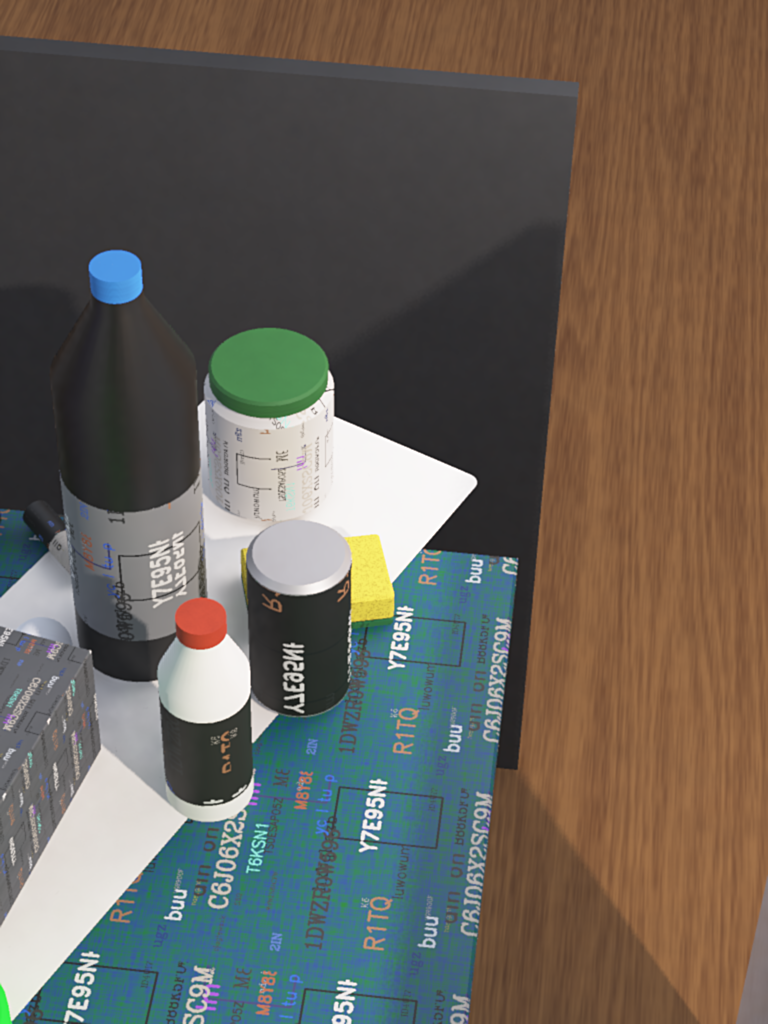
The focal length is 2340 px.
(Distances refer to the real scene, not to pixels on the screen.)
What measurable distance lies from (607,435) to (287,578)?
1.288m

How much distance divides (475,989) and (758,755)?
40.6cm

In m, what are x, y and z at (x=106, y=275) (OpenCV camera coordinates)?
(-0.160, -0.136, 1.348)

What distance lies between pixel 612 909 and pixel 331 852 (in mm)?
815

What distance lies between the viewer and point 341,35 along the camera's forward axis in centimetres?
327.6

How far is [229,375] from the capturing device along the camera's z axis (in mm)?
1591

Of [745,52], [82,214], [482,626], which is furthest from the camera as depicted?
[745,52]

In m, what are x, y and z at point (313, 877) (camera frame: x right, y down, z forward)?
(-0.043, 0.223, 1.426)

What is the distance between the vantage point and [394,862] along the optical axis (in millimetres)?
1436

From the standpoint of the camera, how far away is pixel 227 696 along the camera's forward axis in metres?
1.383

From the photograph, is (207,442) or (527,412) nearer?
(207,442)

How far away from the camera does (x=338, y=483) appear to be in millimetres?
1679

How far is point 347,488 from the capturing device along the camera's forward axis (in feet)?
5.498

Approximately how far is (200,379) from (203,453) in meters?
0.322

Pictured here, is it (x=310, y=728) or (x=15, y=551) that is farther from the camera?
(x=15, y=551)

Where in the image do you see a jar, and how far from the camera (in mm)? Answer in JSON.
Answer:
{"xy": [269, 424], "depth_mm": 1581}

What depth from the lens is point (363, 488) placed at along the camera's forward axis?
167.6 centimetres

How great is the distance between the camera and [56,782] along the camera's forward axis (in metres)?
1.428
